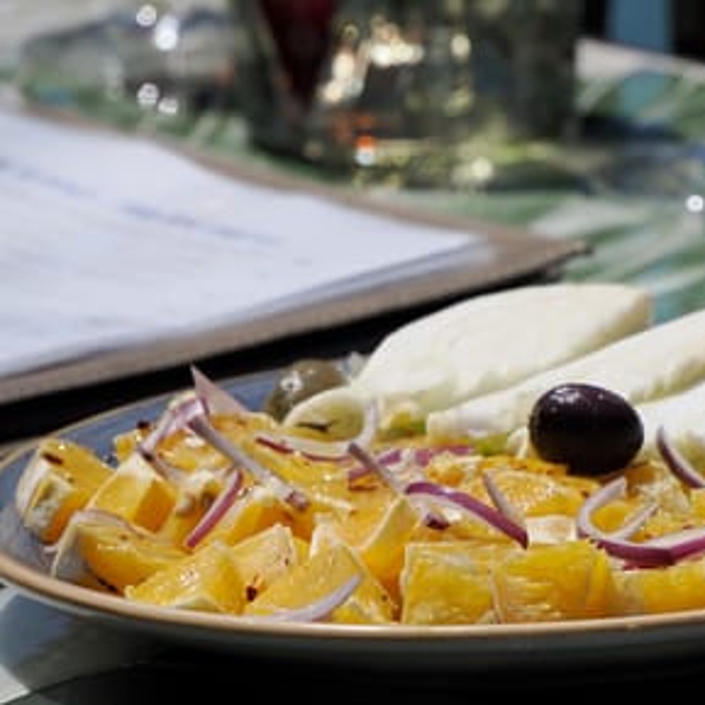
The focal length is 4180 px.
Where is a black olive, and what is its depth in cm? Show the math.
Location: (586, 428)
Edge pixels: (530, 418), (642, 440)
Size in the image = √((642 − 530)² + (440 − 418)²) = 114 px
True size ≈ 2.6 cm
Depth = focal length × true size ÷ size in the image = 4180 × 2.6 ÷ 114 = 95.3 cm
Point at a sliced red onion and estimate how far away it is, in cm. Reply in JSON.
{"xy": [667, 542], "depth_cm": 87.7}
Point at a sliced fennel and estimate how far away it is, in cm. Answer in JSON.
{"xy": [633, 362], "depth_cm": 100.9}
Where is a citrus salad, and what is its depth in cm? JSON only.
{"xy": [584, 459], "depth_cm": 94.1}
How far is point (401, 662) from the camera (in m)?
0.852
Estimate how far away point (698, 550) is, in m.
0.874
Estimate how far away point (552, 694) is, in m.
0.890
